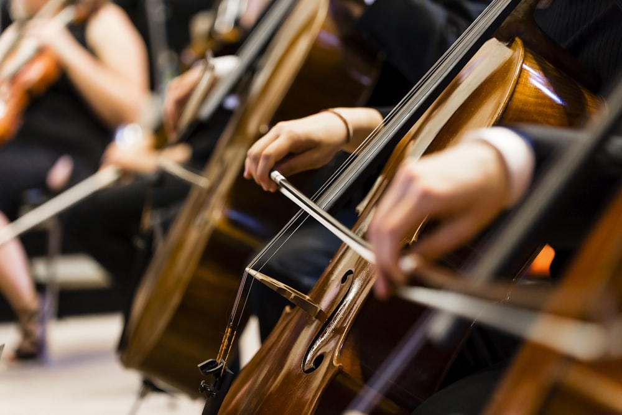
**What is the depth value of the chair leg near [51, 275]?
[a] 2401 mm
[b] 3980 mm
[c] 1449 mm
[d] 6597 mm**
a

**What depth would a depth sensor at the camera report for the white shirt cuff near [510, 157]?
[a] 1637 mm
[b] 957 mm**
b

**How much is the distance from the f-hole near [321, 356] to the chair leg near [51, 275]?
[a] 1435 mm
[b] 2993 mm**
a

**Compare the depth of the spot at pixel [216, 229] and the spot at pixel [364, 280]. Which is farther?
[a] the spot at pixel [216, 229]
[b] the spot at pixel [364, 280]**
a

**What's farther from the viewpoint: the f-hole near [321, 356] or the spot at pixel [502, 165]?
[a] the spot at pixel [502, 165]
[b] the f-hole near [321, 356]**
b

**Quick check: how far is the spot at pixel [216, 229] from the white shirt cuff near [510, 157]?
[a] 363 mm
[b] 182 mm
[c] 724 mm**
c

